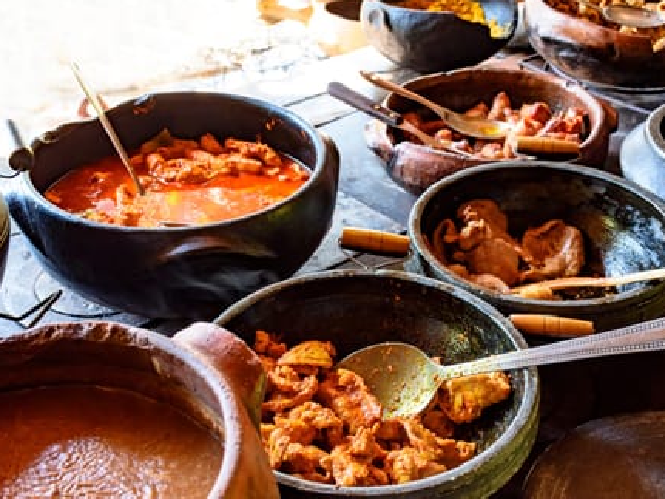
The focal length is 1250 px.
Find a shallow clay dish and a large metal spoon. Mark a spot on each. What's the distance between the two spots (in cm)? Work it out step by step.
Shallow clay dish: pixel (471, 93), depth ≈ 145.9 cm
Large metal spoon: pixel (425, 374), depth ≈ 101.4 cm
Gap across the image ≈ 28.7 cm
Depth gap = 145.9 − 101.4 = 44.5 cm
Straight-line distance = √(gap across the image² + depth gap²) = √(28.7² + 44.5²) = 53.0 cm
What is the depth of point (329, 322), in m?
1.046
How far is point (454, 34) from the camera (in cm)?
151.8
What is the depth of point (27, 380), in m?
0.811
